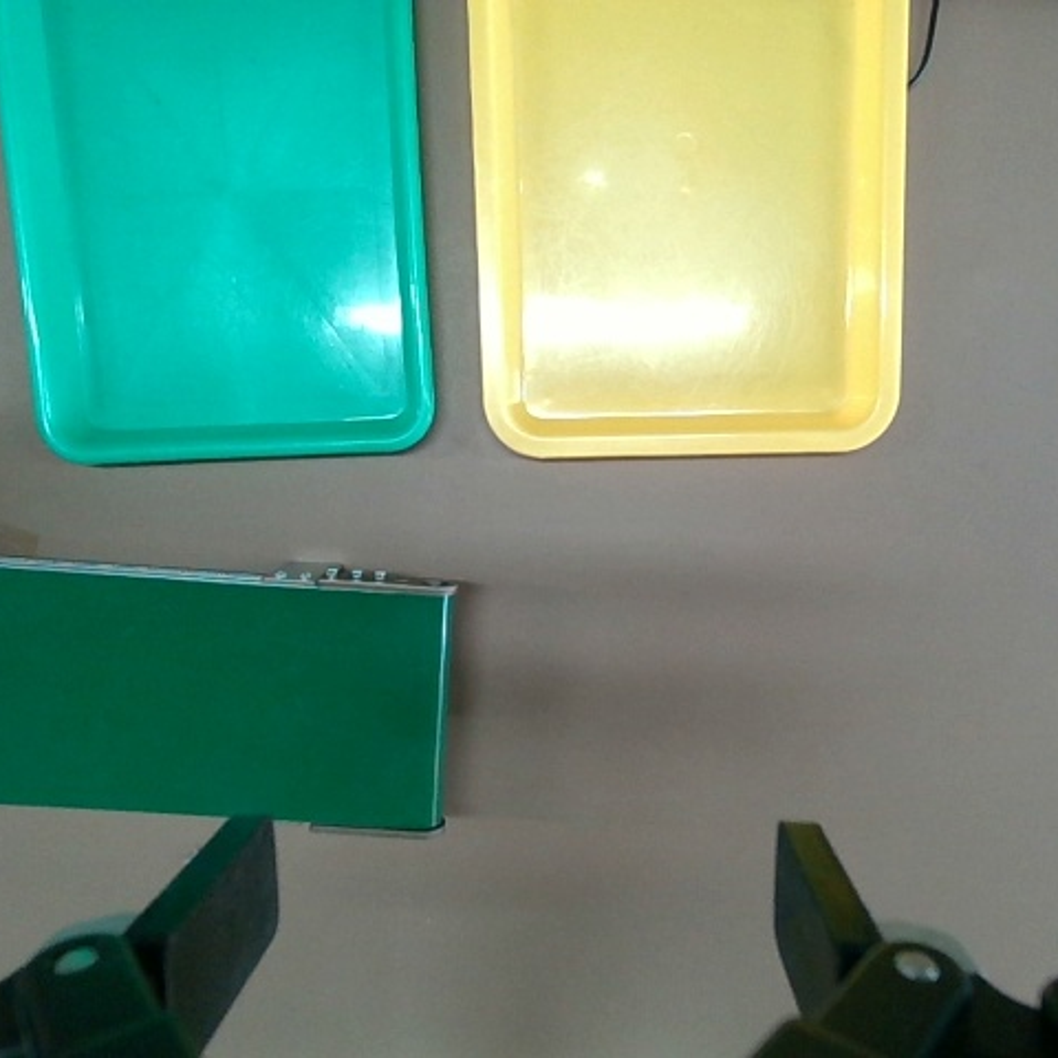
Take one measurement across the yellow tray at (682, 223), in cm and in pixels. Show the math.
Actual span ~ 26.6 cm
Edge pixels: (477, 229), (902, 229)
Apparent span = 902 - 477 = 425 px
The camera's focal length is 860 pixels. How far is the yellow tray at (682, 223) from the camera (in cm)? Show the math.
Depth = focal length * actual span / apparent span = 860 * 26.6 / 425 = 53.8 cm
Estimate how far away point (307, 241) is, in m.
0.547
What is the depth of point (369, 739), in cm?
52.3
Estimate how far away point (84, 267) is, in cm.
54.7
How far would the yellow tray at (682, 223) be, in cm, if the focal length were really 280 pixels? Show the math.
Depth = focal length * actual span / apparent span = 280 * 26.6 / 425 = 17.5 cm
